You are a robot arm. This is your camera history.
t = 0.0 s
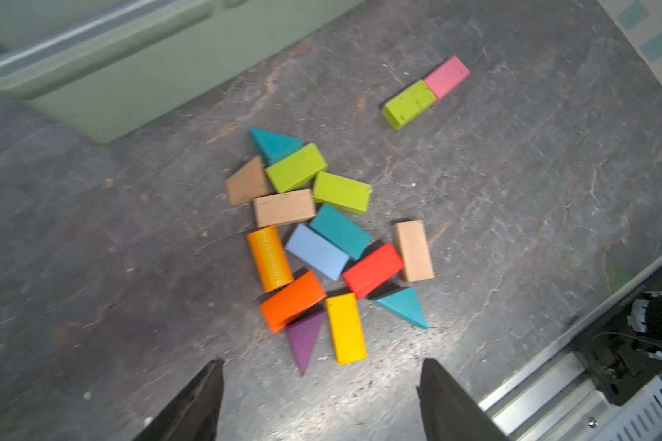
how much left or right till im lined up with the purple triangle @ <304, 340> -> Roughly 0.013 metres to the left for the purple triangle @ <304, 340>.
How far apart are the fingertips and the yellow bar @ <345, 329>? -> That's about 0.167 metres.
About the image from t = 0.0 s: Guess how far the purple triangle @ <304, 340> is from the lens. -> Estimated at 0.238 metres.
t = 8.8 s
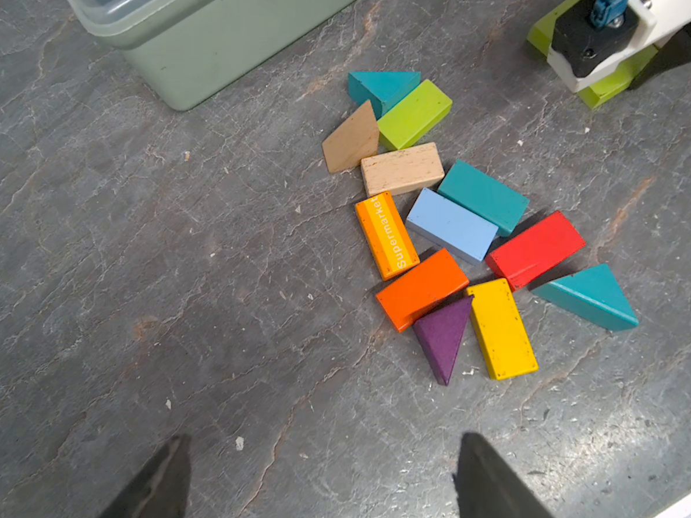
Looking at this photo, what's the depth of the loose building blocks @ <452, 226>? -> Somewhere near 0.286 metres.
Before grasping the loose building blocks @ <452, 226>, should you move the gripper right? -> Yes
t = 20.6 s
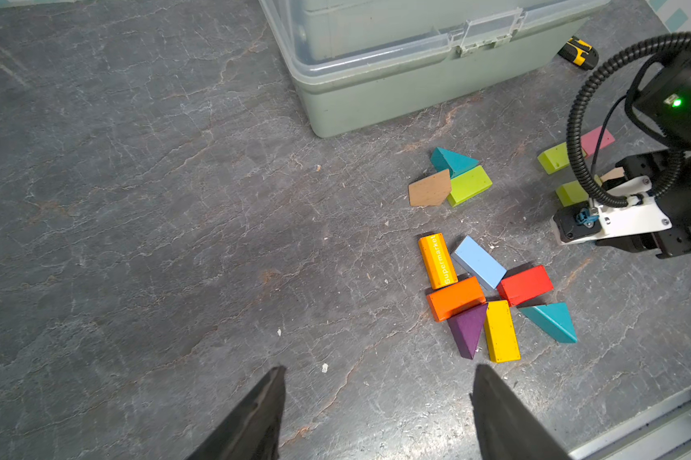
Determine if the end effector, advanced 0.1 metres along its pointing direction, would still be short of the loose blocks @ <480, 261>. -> Yes
